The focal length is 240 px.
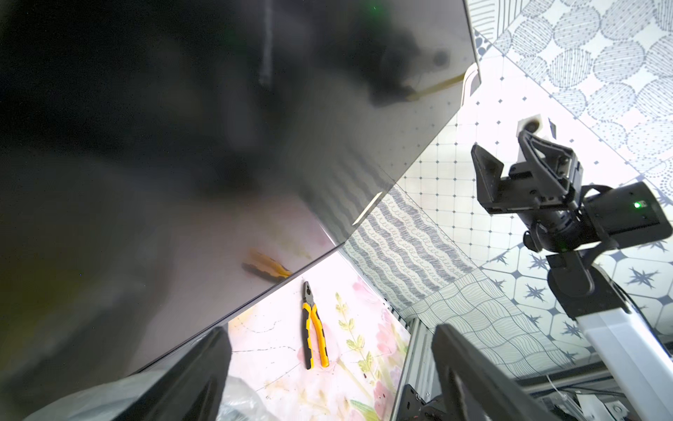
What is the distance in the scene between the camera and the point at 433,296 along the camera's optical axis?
0.723 m

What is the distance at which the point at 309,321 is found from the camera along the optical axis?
539 mm

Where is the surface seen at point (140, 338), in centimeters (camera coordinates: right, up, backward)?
(-13.8, -8.9, -16.8)

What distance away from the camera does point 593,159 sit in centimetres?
45.7

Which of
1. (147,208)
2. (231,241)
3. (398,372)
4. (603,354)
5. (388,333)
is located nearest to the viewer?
(147,208)

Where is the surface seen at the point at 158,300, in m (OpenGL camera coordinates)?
(-0.110, -0.056, -0.148)

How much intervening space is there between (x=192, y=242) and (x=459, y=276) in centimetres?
71.0

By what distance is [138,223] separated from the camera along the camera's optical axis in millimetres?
94

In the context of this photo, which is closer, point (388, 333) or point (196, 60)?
point (196, 60)

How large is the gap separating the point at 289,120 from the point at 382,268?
0.740 metres

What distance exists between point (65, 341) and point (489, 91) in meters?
0.671

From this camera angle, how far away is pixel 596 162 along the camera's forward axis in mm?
457

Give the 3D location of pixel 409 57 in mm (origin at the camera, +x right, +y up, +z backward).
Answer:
(48, 85, -145)

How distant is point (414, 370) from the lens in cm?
62.9

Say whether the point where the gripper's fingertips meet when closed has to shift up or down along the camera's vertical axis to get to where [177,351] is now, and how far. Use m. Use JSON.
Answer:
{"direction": "down", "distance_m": 0.090}

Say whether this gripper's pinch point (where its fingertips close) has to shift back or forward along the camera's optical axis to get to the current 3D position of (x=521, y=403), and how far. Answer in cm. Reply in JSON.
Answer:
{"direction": "back", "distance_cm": 3.7}

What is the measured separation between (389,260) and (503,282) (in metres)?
0.301

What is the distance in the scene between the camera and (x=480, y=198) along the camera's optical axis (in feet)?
1.111

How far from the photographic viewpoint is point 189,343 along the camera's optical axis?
249 mm

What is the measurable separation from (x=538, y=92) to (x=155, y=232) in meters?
0.643

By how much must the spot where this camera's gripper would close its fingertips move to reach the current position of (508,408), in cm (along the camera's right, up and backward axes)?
(4.3, 0.4, 3.7)

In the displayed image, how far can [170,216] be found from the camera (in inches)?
4.08

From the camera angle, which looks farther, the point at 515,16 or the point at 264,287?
the point at 515,16

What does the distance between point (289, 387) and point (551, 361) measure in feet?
2.235

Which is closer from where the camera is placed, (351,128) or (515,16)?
(351,128)

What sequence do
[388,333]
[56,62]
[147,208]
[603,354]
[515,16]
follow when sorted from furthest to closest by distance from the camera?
[388,333], [515,16], [603,354], [147,208], [56,62]

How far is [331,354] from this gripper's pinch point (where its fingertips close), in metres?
0.512
